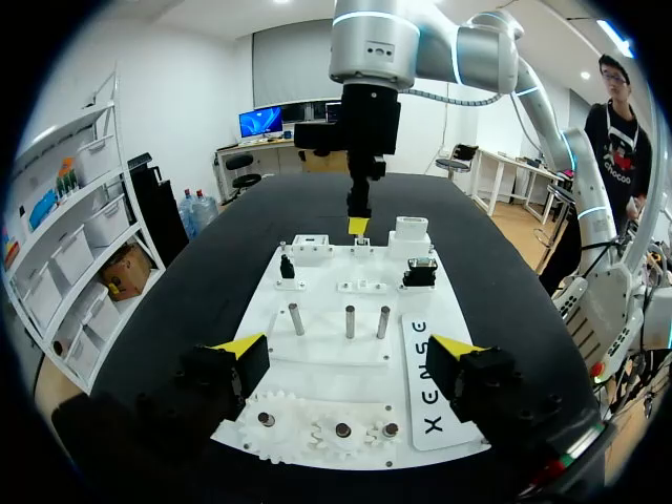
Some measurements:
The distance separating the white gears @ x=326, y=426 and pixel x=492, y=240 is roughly 0.42 meters.
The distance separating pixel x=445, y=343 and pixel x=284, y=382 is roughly 0.15 meters.
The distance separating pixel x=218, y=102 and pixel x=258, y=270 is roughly 2.85 meters.
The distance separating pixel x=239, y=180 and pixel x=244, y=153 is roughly 0.80 meters.
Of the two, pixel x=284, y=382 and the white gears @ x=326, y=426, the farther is pixel x=284, y=382.
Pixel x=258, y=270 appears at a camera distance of 0.31 meters.
